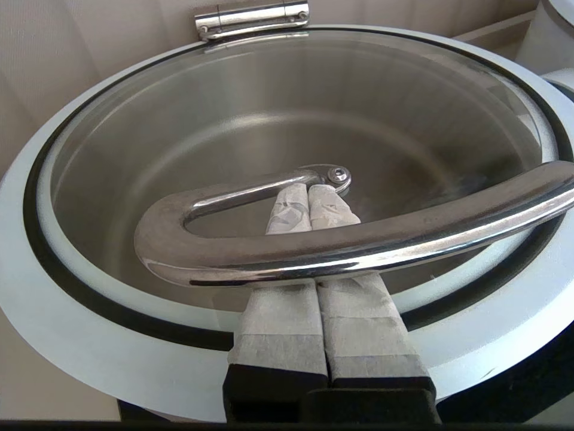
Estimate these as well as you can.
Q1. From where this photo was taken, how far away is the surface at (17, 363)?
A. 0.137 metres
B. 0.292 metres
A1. B. 0.292 metres

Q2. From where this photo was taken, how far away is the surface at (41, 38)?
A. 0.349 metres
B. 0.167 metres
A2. A. 0.349 metres

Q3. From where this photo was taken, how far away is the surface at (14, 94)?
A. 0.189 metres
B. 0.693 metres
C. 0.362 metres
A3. C. 0.362 metres

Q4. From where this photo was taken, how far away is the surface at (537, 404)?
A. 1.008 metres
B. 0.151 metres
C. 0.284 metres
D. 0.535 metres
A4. C. 0.284 metres

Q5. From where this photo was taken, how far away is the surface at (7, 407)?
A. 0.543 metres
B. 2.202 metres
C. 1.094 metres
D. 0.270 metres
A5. D. 0.270 metres

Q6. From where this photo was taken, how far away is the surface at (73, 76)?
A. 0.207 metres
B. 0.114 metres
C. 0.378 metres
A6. C. 0.378 metres

